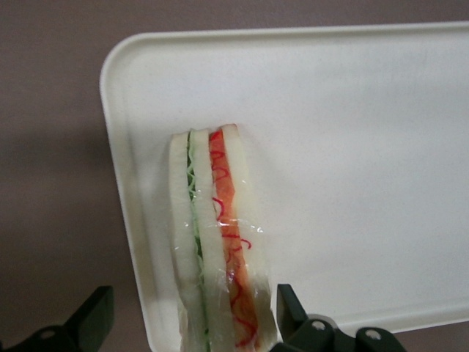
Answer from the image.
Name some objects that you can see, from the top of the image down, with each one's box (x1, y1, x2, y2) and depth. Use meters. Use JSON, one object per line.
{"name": "white tray", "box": [100, 23, 469, 352], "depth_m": 0.224}
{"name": "wrapped sandwich", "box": [169, 125, 277, 352], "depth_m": 0.136}

